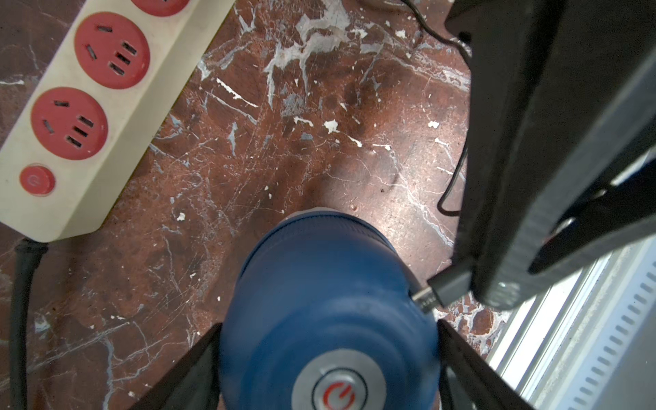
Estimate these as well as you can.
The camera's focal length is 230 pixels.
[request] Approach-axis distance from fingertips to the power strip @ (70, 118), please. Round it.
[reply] 7 cm more.
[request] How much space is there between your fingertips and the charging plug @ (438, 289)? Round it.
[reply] It's 5 cm.
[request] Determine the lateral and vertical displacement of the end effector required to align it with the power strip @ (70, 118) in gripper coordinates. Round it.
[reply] The gripper should go 14 cm to the left and 7 cm up.
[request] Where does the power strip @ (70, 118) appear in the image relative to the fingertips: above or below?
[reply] The power strip @ (70, 118) appears above the fingertips in the image.
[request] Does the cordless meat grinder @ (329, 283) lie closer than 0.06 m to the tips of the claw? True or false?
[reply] True.
